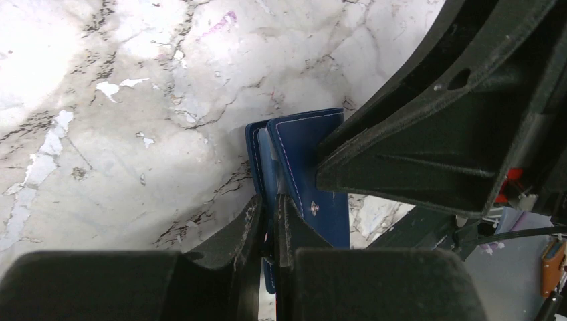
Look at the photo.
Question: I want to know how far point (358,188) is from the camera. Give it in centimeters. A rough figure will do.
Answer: Approx. 15 centimeters

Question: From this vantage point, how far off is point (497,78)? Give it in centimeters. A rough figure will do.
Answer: Approx. 10 centimeters

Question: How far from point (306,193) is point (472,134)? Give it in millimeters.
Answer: Approx. 84 millimeters

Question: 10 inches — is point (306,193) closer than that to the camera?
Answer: Yep

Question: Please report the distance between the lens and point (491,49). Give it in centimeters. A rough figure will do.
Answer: Approx. 10 centimeters

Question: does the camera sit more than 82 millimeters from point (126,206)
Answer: Yep

